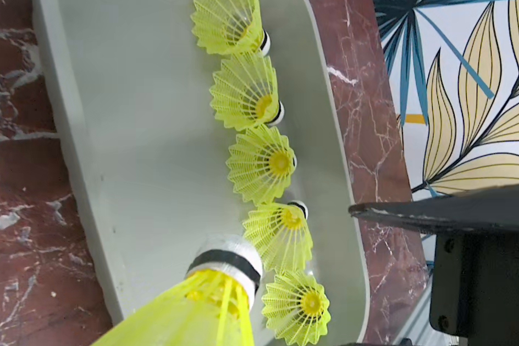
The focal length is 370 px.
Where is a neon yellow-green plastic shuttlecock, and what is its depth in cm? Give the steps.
Position in the image: (297, 316)
Edges: (262, 310), (328, 308)
Size in the image = √((328 − 262)² + (310 − 308)²) = 66 px
Actual size ≈ 6.2 cm
Distance = focal length × actual size ÷ size in the image = 370 × 6.2 ÷ 66 = 34.8 cm
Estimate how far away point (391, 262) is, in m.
0.58
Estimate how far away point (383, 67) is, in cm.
63.4
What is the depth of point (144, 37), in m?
0.28
